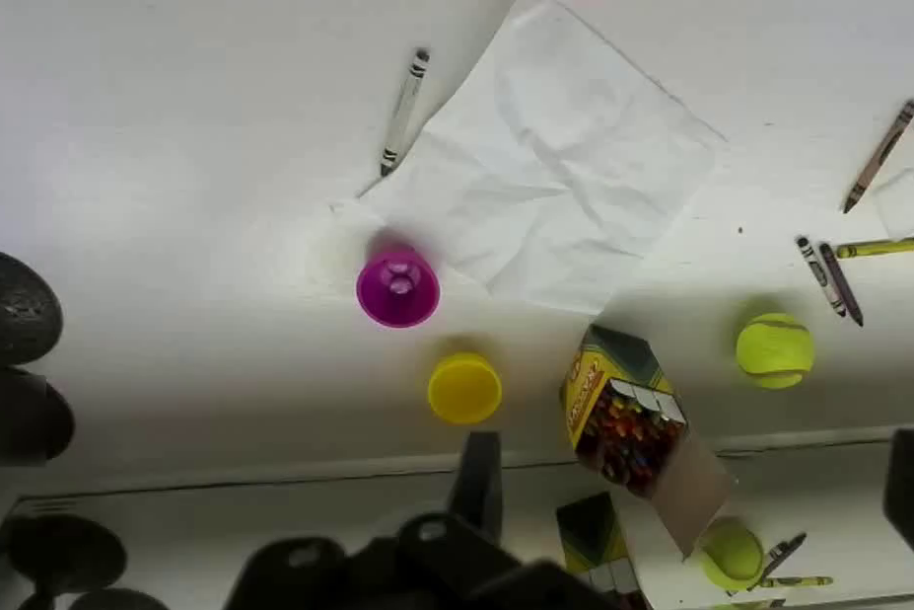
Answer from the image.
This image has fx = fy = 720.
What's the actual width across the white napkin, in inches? 8 in.
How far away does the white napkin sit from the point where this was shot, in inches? 22 in.
